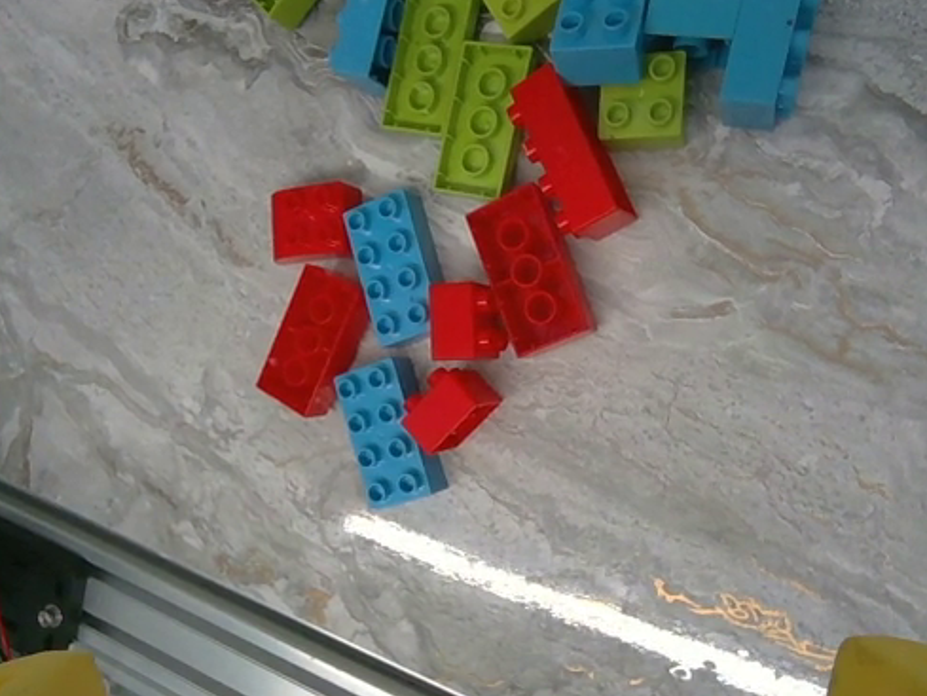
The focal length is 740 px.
<question>If things can only be pushed rightward in the camera's view, which of the smaller blue brick at pixel <400, 473> or the larger blue brick at pixel <598, 33> should be pushed to widen the gap between them?</question>
<answer>the larger blue brick</answer>
<question>With y pointing up, when moving the mouse from the larger blue brick at pixel <598, 33> to the smaller blue brick at pixel <400, 473>, is the vertical offset positive or negative?</question>
<answer>negative</answer>
<question>Starting at the larger blue brick at pixel <598, 33> in the picture, which direction, left or right, leads horizontally to the smaller blue brick at pixel <400, 473>?</question>
<answer>left</answer>
